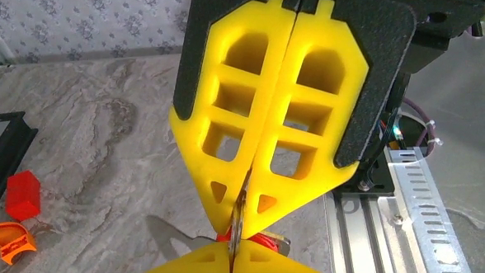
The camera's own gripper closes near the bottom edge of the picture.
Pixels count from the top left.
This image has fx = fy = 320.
Estimate the distance from the fingertips to the red block at pixel (21,185). Answer: roughly 0.43 m
